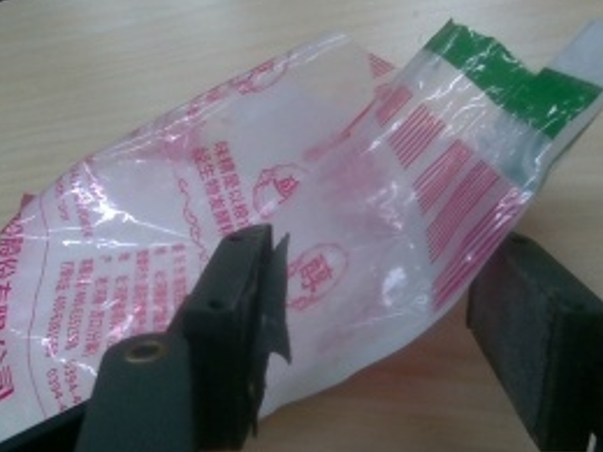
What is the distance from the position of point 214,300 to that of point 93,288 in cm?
6.0

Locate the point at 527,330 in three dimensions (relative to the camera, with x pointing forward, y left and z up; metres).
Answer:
(0.077, -0.035, -0.016)

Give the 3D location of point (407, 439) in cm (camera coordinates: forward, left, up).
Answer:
(13.6, -2.9, -5.8)

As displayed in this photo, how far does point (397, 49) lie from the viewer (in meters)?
0.244

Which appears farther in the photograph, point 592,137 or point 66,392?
point 592,137

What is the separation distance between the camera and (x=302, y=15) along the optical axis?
0.298m

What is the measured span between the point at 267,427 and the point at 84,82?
0.924 feet

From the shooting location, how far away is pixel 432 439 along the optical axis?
133 millimetres

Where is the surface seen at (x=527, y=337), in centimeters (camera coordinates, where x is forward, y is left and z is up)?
(7.7, -3.5, -1.7)

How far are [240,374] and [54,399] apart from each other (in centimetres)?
4.8

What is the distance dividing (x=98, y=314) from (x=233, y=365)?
5.6cm

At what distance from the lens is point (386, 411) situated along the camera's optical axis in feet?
0.466

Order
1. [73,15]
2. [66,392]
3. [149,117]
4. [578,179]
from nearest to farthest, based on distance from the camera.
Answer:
1. [66,392]
2. [578,179]
3. [149,117]
4. [73,15]

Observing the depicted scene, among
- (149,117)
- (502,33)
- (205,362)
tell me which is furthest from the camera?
(149,117)

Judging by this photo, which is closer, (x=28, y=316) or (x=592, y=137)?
(x=28, y=316)

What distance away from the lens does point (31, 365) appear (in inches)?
4.16

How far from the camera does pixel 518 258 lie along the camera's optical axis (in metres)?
0.083

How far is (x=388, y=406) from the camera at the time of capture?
14.3cm

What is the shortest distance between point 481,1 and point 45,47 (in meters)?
0.333

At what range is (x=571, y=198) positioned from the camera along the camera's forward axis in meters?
0.161

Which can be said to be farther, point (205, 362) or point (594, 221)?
point (594, 221)

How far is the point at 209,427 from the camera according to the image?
7.4cm
